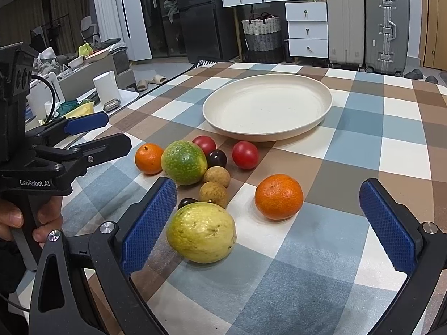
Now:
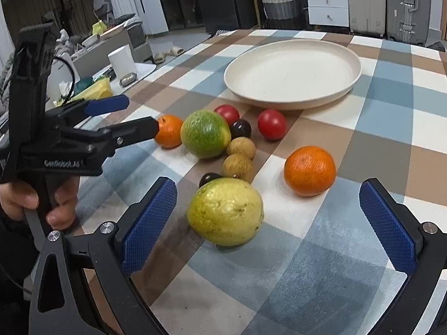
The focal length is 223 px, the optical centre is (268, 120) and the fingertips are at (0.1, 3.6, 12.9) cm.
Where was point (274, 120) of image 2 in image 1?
[247, 151]
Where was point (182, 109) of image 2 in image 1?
[163, 138]
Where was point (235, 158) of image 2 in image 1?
[210, 185]
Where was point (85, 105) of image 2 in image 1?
[64, 124]
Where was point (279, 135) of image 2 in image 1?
[252, 165]
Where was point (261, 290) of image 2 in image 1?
[235, 304]
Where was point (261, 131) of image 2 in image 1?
[235, 161]
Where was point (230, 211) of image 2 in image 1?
[204, 231]
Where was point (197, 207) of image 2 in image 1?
[175, 226]
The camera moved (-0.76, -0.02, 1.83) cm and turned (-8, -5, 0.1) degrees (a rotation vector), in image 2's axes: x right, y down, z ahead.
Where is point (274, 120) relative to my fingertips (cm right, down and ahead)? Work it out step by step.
In image 1: (247, 151)
Lens distortion: small
Corrected for the turn = (247, 151) rotated by (8, 5, -0.1) degrees = (267, 120)
Shift in x = 267 - 274 = -7 px, too small to triangulate
Estimated depth: about 21.7 cm
Right of the camera = (x - centre x) * depth / focal length = (274 - 268) * 21.7 / 223 = 0.6 cm
Down from the camera = (y - centre y) * depth / focal length = (120 - 120) * 21.7 / 223 = 0.0 cm
From the fingertips = (right, down, depth) - fingertips = (0.6, 0.0, 21.7) - (0.1, 3.6, 12.9) = (0.5, -3.6, 8.8) cm
If I closed now, would that point be between the fingertips? no
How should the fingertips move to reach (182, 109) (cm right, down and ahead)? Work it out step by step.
In image 1: (163, 138)
Lens distortion: small
Corrected for the turn = (163, 138) rotated by (8, 5, -0.1) degrees = (186, 107)
Shift in x = 186 - 182 = 4 px, too small to triangulate
Estimated depth: about 30.8 cm
Right of the camera: about -12.5 cm
Down from the camera: about -1.6 cm
From the fingertips = (right, down, depth) - fingertips = (-12.5, -1.6, 30.8) - (0.1, 3.6, 12.9) = (-12.6, -5.2, 17.9) cm
If I closed now, would that point be between the fingertips? no
